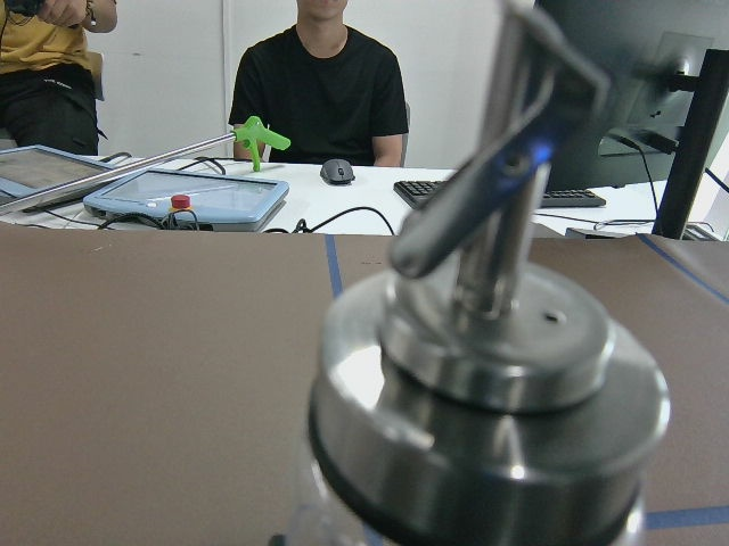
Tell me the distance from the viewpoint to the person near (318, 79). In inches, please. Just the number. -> 55.7
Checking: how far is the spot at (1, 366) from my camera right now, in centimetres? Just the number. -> 35.8
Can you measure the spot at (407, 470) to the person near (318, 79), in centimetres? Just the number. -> 141.8
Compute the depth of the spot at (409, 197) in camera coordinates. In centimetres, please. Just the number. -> 106.3
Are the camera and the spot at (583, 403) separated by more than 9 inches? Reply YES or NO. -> NO
